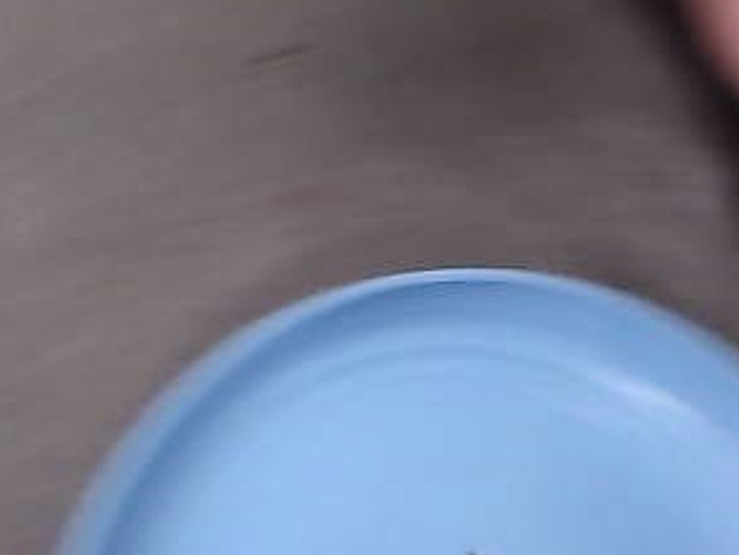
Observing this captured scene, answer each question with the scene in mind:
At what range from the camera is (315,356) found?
0.899 feet

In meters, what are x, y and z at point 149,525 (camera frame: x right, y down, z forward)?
(-0.049, 0.056, 0.254)

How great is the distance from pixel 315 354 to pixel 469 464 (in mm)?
48

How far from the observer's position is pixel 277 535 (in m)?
0.267

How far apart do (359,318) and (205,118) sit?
0.260 feet

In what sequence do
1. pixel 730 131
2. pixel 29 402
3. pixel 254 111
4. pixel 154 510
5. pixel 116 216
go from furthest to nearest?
pixel 730 131
pixel 254 111
pixel 116 216
pixel 29 402
pixel 154 510

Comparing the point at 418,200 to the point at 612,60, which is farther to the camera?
the point at 612,60

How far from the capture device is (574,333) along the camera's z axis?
0.290 meters

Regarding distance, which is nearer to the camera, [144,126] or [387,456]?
[387,456]

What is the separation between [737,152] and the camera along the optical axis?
343 millimetres

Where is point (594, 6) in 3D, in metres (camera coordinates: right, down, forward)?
(0.065, -0.080, 0.355)

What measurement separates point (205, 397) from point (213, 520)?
0.096 feet

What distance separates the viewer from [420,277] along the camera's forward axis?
0.275 m

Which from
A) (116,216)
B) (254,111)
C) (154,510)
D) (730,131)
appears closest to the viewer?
(154,510)

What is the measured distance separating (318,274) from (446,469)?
61 millimetres

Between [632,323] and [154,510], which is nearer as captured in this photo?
[154,510]

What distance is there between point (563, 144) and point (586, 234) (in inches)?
1.09

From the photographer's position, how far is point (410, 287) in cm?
27.5

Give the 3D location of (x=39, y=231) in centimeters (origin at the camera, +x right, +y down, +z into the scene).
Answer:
(-8.5, -1.2, 29.2)

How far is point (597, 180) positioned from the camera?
13.14 inches

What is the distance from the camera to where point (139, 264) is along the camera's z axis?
0.295 metres

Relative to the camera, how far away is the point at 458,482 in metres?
0.283

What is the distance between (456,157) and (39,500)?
0.483 ft
